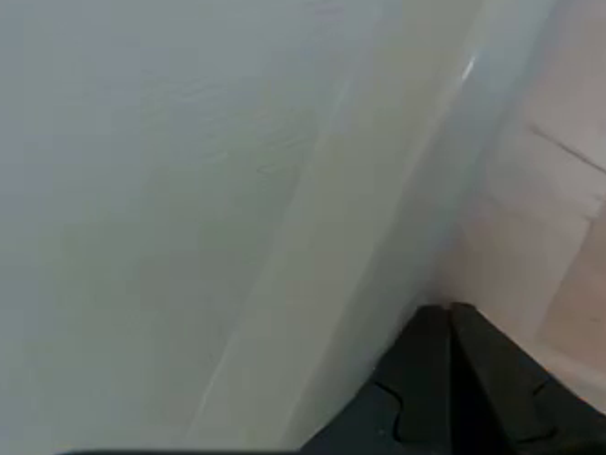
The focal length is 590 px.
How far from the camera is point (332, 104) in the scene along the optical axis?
106 mm

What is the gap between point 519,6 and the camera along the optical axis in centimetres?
10.0

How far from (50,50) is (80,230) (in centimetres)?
3.3

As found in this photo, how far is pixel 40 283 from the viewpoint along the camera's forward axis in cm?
11.7

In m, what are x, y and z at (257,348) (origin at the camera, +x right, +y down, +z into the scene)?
(-0.008, 0.023, 0.114)

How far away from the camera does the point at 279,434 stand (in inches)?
4.58

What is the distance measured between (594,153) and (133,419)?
0.101 m

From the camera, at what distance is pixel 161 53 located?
11.0 centimetres

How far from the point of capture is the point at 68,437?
0.120 m

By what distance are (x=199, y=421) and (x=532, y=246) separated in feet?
0.237

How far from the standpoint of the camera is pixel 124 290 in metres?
0.115

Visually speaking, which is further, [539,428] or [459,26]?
[459,26]

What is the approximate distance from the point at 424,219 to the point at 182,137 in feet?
0.153

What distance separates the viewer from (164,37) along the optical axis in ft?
0.360

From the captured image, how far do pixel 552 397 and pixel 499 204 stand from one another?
47mm

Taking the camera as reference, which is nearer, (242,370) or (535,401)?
(535,401)

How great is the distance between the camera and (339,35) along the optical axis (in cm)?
10.5

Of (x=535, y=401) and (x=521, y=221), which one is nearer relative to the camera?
(x=535, y=401)

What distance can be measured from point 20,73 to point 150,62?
2.3 centimetres

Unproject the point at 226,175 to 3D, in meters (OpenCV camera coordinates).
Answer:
(-0.014, -0.009, 0.111)

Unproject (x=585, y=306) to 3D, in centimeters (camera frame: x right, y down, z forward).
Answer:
(5.4, 1.5, 10.9)
